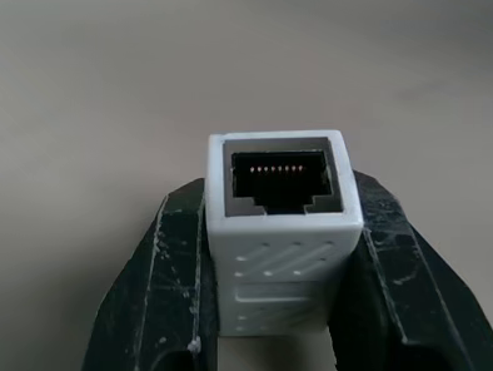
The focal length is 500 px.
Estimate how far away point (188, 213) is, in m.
0.077
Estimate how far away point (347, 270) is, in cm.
7.5
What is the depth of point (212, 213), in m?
0.070
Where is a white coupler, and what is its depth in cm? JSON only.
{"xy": [284, 222], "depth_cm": 6.9}
